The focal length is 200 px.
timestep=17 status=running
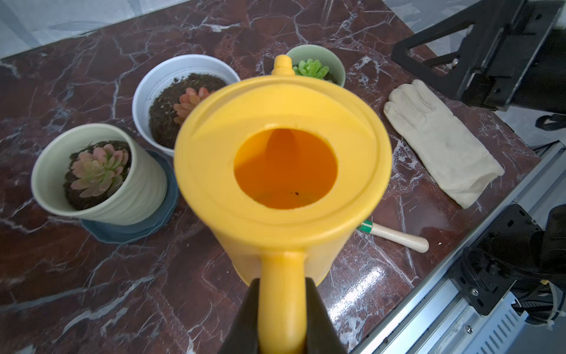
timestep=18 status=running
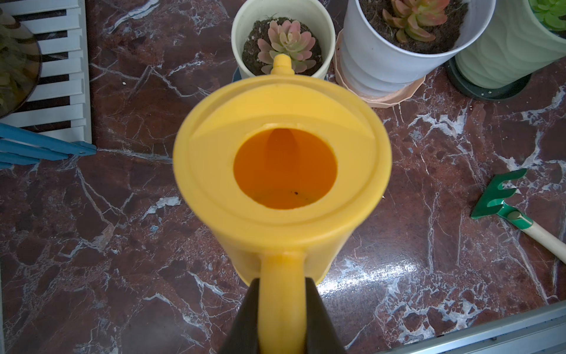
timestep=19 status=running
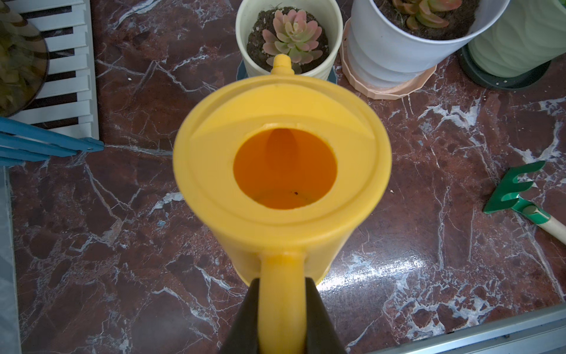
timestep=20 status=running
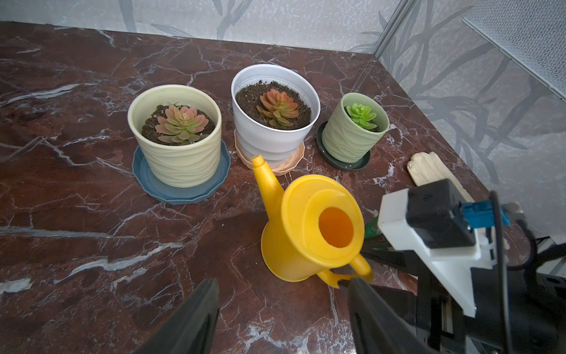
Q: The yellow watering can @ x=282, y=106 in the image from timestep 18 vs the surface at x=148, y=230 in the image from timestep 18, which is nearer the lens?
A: yellow watering can @ x=282, y=106 in the image from timestep 18
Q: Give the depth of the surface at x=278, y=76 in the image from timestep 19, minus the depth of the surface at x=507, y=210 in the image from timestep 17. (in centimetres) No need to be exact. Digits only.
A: -27
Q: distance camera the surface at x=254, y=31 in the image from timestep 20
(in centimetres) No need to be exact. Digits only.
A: 57
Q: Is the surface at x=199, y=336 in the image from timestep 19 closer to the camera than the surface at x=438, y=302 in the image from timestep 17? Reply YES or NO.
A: YES
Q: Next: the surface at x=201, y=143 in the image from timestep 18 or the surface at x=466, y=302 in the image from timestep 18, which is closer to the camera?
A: surface at x=201, y=143 in the image from timestep 18
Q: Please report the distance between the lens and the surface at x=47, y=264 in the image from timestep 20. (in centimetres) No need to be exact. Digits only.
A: 22
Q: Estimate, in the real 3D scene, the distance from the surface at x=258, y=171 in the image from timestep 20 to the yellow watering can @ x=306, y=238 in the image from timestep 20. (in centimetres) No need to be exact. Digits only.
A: 8
